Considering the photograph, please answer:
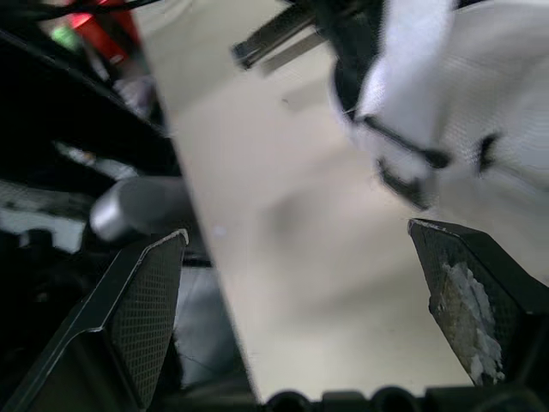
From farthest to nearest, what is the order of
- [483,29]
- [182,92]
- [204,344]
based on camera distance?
[204,344]
[182,92]
[483,29]

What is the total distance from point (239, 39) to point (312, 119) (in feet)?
0.274

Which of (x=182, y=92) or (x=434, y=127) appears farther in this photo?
(x=182, y=92)

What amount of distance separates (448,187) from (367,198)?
0.156 ft

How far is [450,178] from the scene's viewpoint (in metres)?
0.112

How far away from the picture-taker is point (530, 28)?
9.8cm

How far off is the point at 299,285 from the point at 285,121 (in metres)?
0.090

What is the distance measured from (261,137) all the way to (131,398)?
14.8cm

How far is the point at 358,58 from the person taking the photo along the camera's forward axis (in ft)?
0.443

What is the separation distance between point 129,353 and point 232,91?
6.81 inches

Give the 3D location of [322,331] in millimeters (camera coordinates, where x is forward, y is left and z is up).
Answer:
(149, -21, -56)

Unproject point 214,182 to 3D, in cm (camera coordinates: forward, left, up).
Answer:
(19.1, 3.5, 1.4)

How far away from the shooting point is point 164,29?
0.246m

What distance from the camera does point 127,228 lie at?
33.4 centimetres

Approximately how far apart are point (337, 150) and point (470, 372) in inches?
4.64

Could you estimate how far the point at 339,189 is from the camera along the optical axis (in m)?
0.165

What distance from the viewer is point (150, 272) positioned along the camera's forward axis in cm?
7.8

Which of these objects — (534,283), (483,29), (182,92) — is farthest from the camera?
(182,92)

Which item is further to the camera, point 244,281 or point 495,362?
point 244,281

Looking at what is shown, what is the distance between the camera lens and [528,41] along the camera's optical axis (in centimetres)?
9.7

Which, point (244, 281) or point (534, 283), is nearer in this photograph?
point (534, 283)

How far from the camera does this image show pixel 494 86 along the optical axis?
0.325 ft

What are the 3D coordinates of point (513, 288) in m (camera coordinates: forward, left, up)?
(0.062, -0.045, -0.015)
